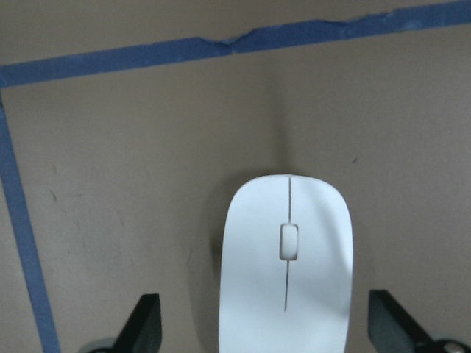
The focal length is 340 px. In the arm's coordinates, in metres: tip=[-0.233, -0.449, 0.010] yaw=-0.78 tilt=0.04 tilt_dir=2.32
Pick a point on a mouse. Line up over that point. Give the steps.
Mouse: at (287, 273)
Spot straight below the gripper: (262, 299)
Offset right in the picture ≈ 0.011 m
Offset up in the picture ≈ 0.016 m
Picture right, in the arm's axes = (cos(yaw), sin(yaw)) = (cos(-0.78), sin(-0.78)) = (0.711, -0.703)
Picture up, in the arm's axes = (-sin(yaw), cos(yaw)) = (0.703, 0.711)
Move = offset right · picture right + offset up · picture up = 0.011 · (0.711, -0.703) + 0.016 · (0.703, 0.711) = (0.019, 0.004) m
Goal = tip + move = (-0.233, -0.449) + (0.019, 0.004) = (-0.214, -0.445) m
Distance to move = √(0.019² + 0.004²) = 0.019 m
Lined up to begin with (within 0.02 m)? 0.019 < 0.02, so yes
